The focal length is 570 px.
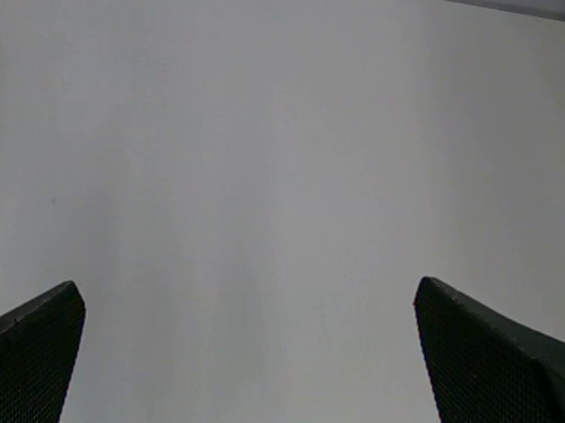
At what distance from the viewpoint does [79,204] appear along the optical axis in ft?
1.226

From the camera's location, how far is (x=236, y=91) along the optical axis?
1.418 ft

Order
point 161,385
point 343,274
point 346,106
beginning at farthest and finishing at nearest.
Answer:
point 346,106
point 343,274
point 161,385

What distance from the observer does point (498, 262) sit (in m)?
0.429

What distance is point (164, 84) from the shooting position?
0.421 m

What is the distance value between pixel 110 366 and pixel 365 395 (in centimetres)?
16.3

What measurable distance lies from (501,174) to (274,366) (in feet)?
0.781

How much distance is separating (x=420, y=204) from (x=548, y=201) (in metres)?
0.110

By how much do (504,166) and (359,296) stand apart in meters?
0.169

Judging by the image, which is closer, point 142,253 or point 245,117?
point 142,253

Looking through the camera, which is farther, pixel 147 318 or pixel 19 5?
pixel 19 5

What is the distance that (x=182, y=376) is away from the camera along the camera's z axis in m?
0.350

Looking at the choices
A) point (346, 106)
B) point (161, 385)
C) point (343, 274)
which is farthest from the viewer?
point (346, 106)

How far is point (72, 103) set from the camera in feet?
1.308

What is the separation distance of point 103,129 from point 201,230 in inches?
3.95

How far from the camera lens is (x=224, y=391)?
35.2cm

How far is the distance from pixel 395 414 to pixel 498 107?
26.7 centimetres

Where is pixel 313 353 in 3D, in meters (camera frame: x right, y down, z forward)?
(0.020, 0.093, 0.374)

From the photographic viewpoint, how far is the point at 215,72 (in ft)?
1.424

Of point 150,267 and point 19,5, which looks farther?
point 19,5

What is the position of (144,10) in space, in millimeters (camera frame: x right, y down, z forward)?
(-107, -155, 440)

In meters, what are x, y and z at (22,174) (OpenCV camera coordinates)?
(-0.173, -0.024, 0.372)

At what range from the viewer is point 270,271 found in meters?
0.387
